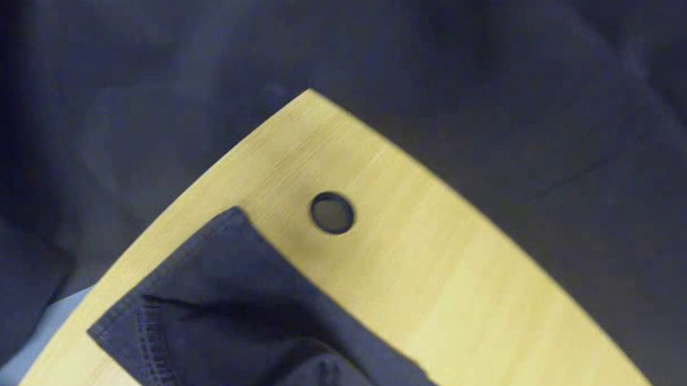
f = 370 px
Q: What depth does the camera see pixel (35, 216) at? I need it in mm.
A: about 516 millimetres
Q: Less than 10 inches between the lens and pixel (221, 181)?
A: no
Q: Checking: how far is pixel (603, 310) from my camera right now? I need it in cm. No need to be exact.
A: about 39 centimetres
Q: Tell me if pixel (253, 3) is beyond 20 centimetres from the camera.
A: yes
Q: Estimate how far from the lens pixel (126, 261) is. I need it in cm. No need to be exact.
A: about 29 centimetres
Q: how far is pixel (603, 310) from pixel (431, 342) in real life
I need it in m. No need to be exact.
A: about 0.28 metres
